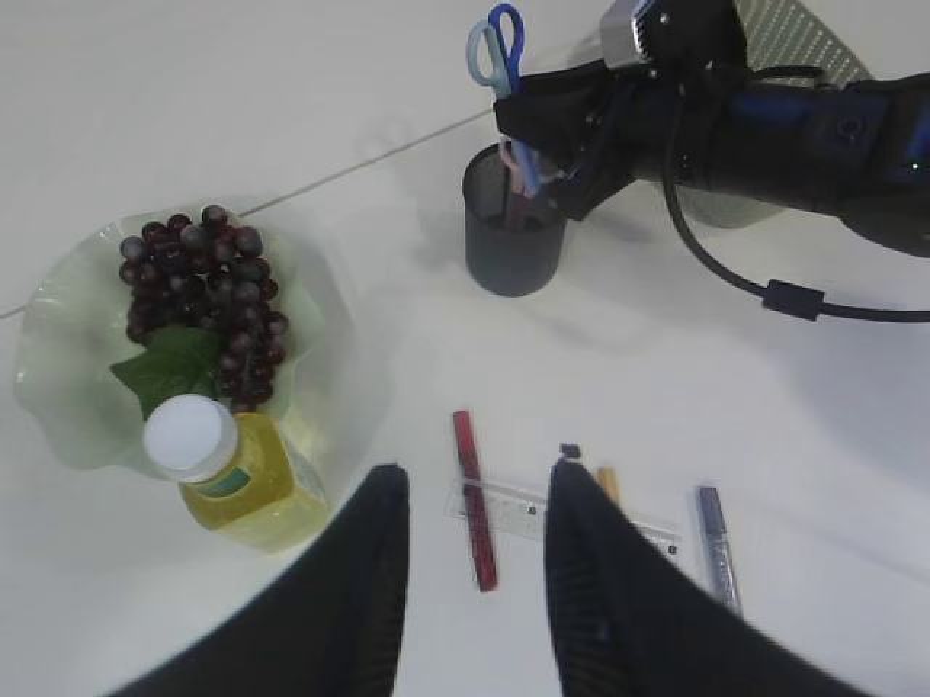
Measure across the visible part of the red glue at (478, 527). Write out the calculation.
Actual size ≈ 13.2 cm
Edge pixels: (459, 410), (489, 592)
Size in pixels = sqrt((489 - 459)^2 + (592 - 410)^2) = 184 px
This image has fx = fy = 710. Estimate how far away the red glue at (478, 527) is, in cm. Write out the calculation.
Distance from the camera = focal length * actual size / size in pixels = 710 * 13.2 / 184 = 50.9 cm
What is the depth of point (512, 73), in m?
0.422
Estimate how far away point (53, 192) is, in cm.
65.0
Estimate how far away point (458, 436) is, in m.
0.543
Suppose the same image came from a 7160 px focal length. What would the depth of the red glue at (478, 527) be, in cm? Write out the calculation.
Distance from the camera = focal length * actual size / size in pixels = 7160 * 13.2 / 184 = 513.7 cm
